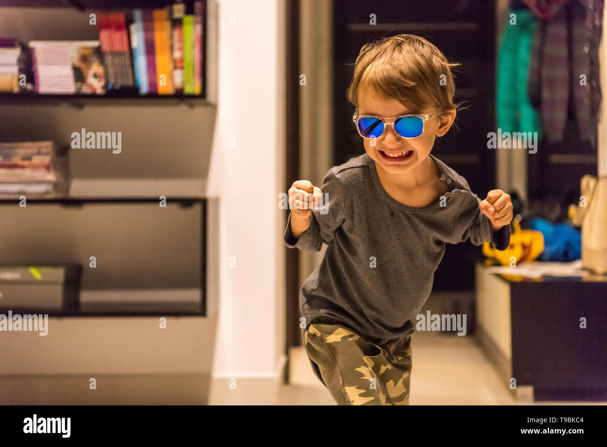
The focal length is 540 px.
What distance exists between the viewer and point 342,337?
110 cm

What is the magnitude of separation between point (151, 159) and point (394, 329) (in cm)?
125

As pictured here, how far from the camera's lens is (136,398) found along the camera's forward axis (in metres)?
2.00

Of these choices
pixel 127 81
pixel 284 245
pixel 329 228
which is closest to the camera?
pixel 329 228

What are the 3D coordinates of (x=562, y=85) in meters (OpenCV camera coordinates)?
(1.04, -0.55, 2.16)

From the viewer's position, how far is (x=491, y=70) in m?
2.34

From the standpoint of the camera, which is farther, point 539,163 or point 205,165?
point 539,163

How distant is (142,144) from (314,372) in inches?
48.5

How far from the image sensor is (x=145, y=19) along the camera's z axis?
1.81 metres

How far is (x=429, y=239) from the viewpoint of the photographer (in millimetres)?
1137

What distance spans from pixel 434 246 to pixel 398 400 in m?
0.37

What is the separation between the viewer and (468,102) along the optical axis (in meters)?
2.26

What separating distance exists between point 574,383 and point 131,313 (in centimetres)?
155

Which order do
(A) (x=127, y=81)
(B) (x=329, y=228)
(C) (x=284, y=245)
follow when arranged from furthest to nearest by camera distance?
(C) (x=284, y=245) → (A) (x=127, y=81) → (B) (x=329, y=228)

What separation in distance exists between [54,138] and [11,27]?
439mm

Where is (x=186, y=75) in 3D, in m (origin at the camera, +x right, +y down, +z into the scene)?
(-0.40, -0.50, 1.82)

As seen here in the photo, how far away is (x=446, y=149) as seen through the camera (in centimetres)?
234

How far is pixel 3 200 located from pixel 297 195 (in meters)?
1.32

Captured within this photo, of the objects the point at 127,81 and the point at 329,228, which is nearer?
the point at 329,228

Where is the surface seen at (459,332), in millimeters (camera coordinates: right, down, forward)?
(736, 513, 2533)

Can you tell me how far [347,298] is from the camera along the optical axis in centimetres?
116

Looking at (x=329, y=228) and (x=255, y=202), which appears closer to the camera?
(x=329, y=228)

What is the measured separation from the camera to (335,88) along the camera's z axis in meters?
2.42
